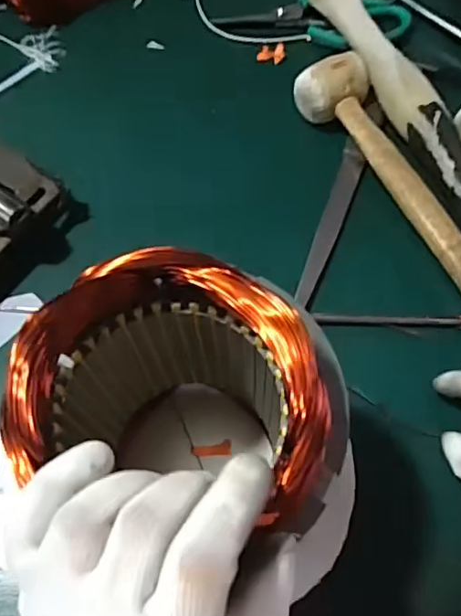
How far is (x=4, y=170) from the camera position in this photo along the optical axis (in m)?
0.473

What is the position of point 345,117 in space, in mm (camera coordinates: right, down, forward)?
(97, -153, 507)

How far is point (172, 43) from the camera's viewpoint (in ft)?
1.962

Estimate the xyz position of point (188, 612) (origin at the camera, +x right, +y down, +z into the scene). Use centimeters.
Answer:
(-1.3, 9.6, 15.2)

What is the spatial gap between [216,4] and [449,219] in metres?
0.343

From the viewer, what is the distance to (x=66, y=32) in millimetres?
603

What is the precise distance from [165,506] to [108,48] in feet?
1.759

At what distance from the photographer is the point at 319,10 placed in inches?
23.15

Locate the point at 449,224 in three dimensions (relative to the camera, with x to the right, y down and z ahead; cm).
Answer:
(16.9, -5.7, 44.2)

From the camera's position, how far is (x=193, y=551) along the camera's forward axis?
0.154 meters

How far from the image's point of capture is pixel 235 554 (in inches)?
6.26

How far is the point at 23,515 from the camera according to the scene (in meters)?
0.176

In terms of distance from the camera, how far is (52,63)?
579 millimetres

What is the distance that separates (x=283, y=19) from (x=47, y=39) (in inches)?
9.18

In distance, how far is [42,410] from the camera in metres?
0.222
